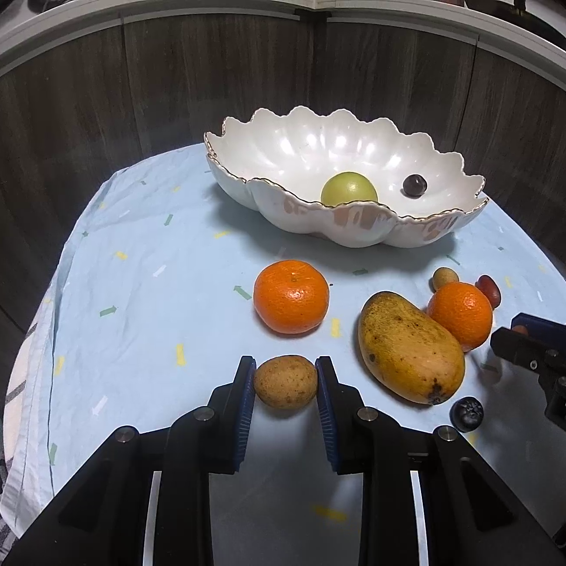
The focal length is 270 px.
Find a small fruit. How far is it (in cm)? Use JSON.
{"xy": [287, 380], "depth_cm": 10.1}
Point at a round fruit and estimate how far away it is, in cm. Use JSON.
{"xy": [291, 293], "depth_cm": 14.4}
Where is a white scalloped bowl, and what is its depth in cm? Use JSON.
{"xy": [274, 163], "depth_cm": 29.7}
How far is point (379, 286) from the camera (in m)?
0.190
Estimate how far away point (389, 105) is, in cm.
42.6
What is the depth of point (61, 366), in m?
0.131
